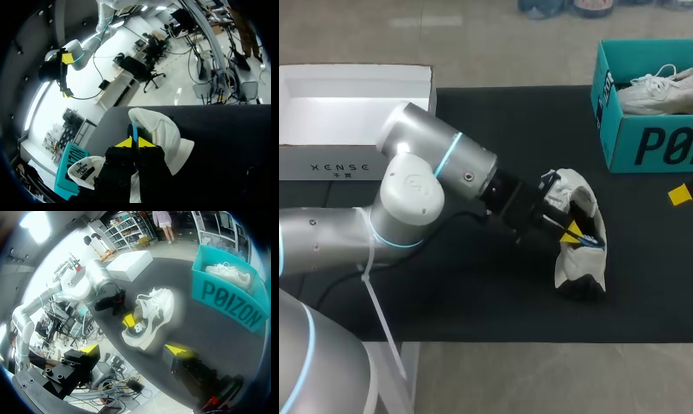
What's the depth to the white shoe located at [165, 131]?

Judging by eye, the white shoe located at [165, 131] is 0.11 m from the camera.

From this vantage point, how far off is the surface at [151, 55]?

The surface at [151, 55] sits 3.04 m from the camera.

What's the range from the camera to the surface at [75, 122]?

Looking through the camera, the surface at [75, 122] is about 2.06 m away.

